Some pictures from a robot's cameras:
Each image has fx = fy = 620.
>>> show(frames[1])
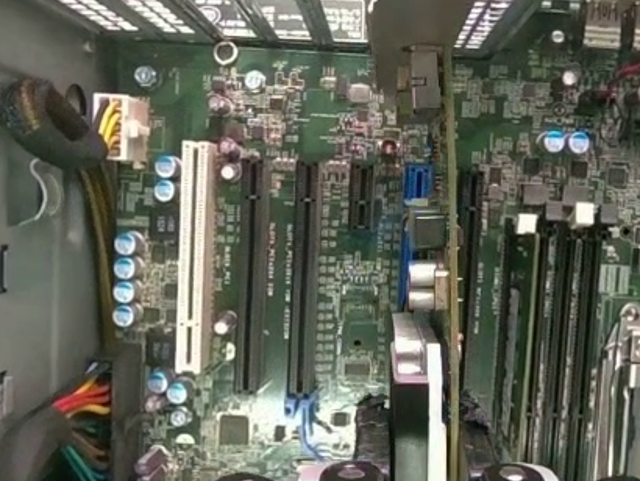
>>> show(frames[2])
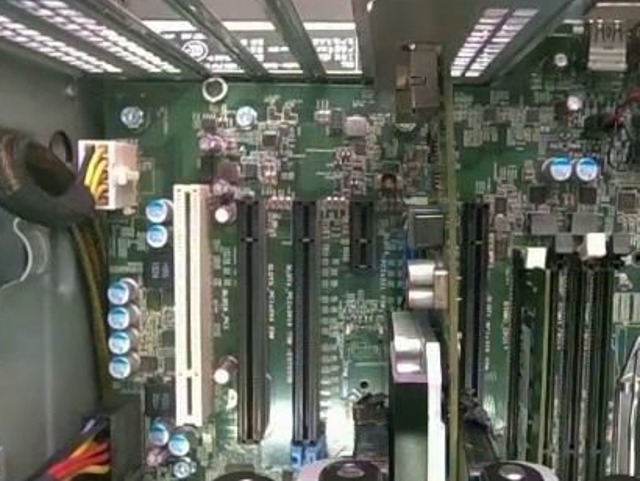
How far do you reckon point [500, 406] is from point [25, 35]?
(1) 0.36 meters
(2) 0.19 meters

2

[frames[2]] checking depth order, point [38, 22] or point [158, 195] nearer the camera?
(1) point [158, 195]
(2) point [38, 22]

2

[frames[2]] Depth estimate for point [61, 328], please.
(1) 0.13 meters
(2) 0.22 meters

2

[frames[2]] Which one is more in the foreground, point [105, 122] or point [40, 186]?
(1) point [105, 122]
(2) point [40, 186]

2

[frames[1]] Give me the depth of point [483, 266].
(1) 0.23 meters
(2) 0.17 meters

1

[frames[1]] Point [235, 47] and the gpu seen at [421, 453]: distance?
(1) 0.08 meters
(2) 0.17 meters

2

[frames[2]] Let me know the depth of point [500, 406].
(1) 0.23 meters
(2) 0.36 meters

1

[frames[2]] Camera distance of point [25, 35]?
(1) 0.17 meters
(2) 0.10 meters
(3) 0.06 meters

1

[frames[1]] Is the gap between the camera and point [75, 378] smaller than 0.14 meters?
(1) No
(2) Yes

1

